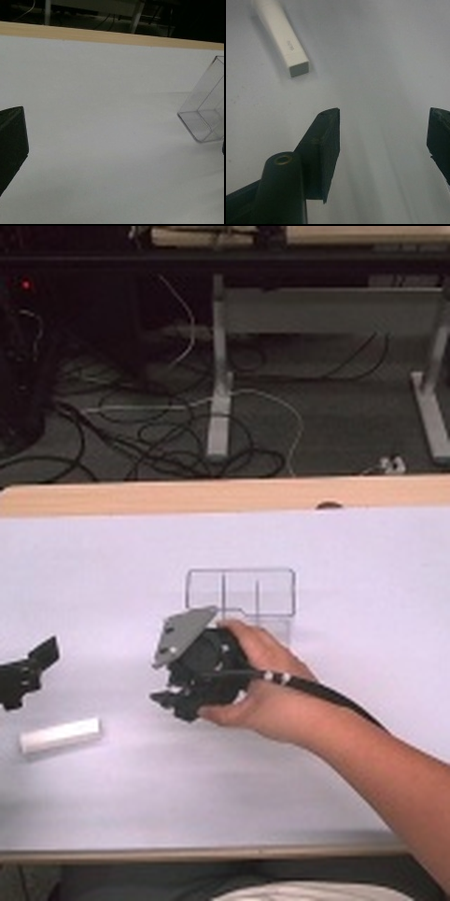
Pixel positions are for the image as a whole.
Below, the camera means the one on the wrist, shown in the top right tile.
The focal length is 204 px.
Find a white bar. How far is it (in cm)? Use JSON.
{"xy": [282, 39], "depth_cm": 18.0}
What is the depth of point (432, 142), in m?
0.093
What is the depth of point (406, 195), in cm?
16.1
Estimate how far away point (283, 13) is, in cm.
19.3
